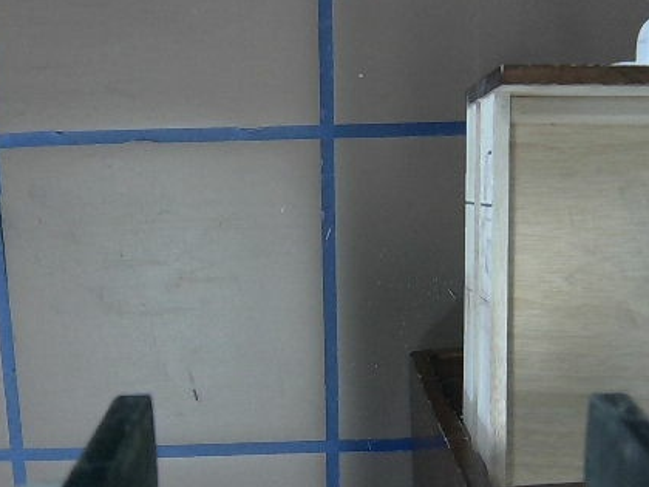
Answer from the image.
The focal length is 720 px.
what depth is the surface at (543, 88) at
Tell me briefly.
=> The surface at (543, 88) sits about 0.334 m away.
what depth is the surface at (390, 385) at
Tell me briefly.
=> The surface at (390, 385) sits about 0.542 m away.
what depth is the surface at (189, 68) at
Tell me briefly.
=> The surface at (189, 68) sits about 0.499 m away.
what depth is the surface at (618, 254) at
Tell me briefly.
=> The surface at (618, 254) sits about 0.406 m away.
